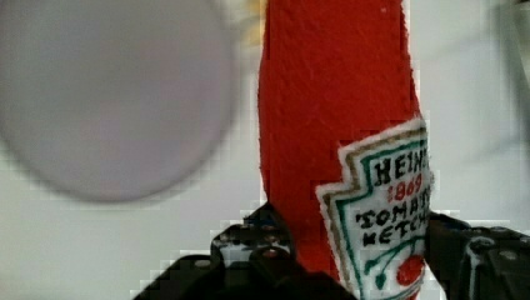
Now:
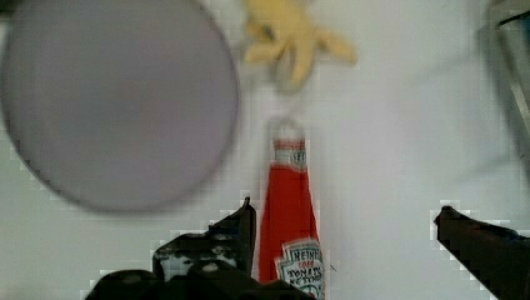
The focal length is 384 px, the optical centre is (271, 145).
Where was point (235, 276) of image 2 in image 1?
on the gripper
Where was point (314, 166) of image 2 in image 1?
hidden
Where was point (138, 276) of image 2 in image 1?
on the gripper
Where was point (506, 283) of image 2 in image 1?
on the gripper
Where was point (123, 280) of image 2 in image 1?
on the gripper
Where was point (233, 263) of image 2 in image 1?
on the gripper
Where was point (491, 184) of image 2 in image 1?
[504, 165]
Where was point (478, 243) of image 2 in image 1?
on the gripper
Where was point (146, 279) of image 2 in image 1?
on the gripper
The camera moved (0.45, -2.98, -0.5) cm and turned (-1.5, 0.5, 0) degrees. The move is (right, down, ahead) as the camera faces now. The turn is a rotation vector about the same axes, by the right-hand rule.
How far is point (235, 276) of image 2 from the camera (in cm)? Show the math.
Same point in image 1: it moves with the camera, so can't triangulate
Depth by eye ~ 9.7 cm
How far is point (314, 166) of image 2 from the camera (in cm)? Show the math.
Same point in image 1: hidden, so can't triangulate
Depth by eye ~ 39.9 cm
